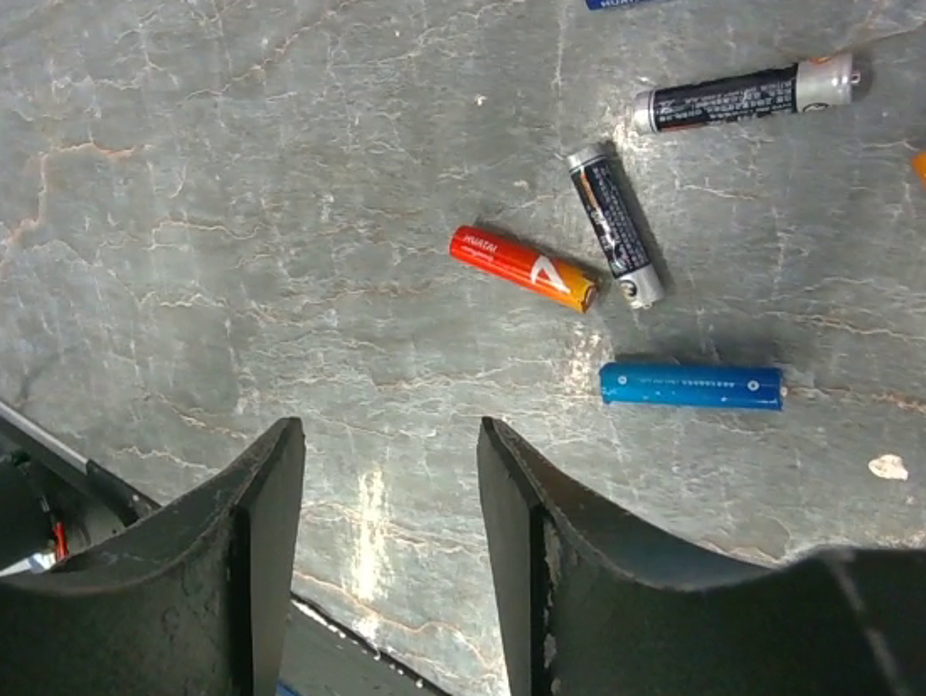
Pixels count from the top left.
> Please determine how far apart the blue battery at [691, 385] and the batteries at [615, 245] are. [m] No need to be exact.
0.04
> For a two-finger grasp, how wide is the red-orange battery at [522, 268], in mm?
11
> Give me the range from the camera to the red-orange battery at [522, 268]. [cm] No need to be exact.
18
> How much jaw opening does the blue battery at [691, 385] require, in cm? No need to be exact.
1
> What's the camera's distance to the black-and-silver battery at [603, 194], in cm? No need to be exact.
16
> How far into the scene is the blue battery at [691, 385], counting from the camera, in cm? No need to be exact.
16
